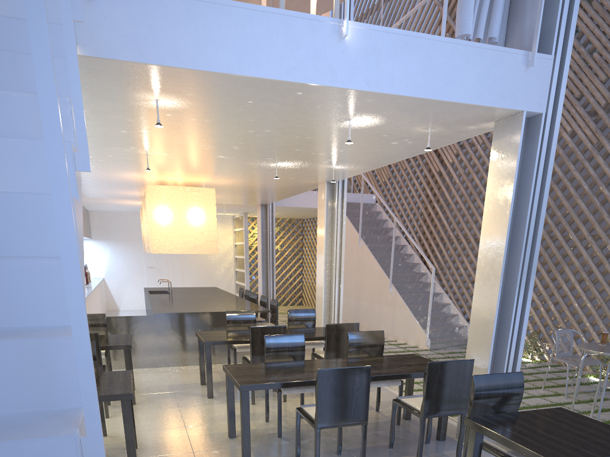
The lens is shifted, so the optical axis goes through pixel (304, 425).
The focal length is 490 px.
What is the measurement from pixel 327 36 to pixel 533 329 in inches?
119

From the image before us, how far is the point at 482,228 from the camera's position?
1890 mm

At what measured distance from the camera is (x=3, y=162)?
2.62 ft

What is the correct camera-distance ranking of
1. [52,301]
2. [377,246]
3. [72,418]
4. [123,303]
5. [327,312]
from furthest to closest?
[123,303] → [377,246] → [327,312] → [52,301] → [72,418]

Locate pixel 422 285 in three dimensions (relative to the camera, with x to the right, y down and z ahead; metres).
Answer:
(1.12, -1.33, 4.68)

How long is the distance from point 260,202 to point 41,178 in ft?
14.2

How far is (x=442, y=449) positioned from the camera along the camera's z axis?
204 centimetres

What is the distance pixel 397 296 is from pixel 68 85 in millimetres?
3749

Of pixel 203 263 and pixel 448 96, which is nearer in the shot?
pixel 448 96

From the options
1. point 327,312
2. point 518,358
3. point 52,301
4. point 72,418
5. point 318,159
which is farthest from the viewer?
point 327,312

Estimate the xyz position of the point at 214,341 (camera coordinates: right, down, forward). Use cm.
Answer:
(-48, -45, 260)

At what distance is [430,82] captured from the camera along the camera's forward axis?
151 cm

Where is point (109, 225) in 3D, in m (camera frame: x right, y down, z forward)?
(-2.50, -2.55, 6.27)

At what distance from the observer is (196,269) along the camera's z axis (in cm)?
677

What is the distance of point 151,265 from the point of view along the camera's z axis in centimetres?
657

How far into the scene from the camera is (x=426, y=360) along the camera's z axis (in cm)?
218

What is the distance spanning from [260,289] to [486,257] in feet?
12.2

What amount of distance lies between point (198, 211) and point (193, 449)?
200 cm

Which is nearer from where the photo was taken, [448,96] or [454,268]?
[448,96]

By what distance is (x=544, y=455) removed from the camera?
1.17m

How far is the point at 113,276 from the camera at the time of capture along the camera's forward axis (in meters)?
6.47

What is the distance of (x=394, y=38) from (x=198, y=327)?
2253 mm

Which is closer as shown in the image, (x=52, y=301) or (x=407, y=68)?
(x=52, y=301)
